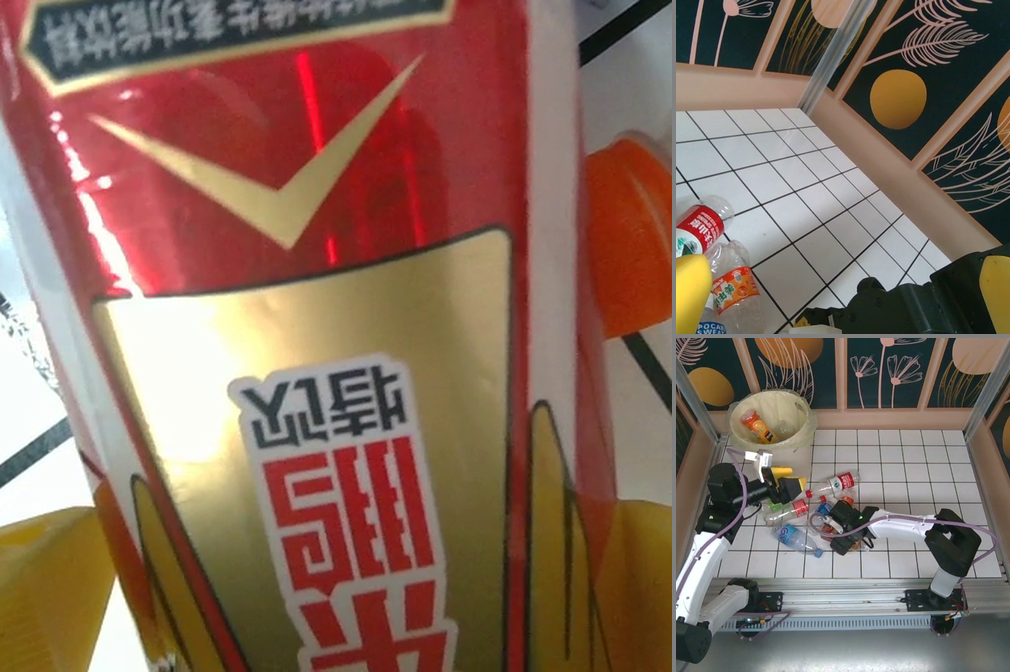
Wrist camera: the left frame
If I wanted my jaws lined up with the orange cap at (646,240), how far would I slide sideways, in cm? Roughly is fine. 4 cm right
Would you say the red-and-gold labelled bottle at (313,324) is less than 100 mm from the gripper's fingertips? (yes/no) Yes
